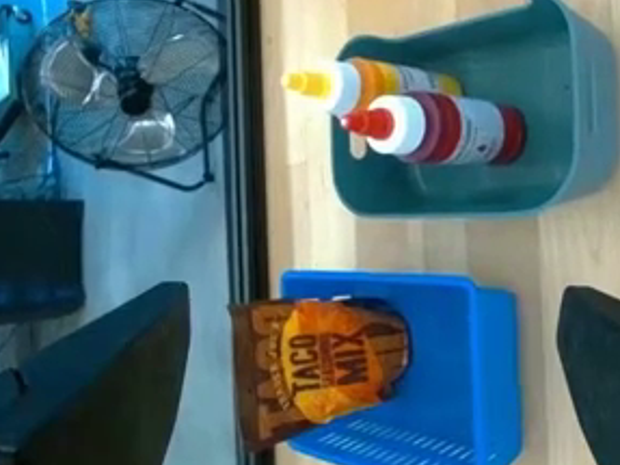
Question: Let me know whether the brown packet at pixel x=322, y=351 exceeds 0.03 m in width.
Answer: Yes.

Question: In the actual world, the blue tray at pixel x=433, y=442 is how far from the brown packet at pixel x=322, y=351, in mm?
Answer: Around 86 mm.

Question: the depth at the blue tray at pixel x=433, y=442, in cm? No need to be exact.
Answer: Around 41 cm.

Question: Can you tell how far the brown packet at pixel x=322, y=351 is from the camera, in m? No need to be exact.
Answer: Around 0.41 m.

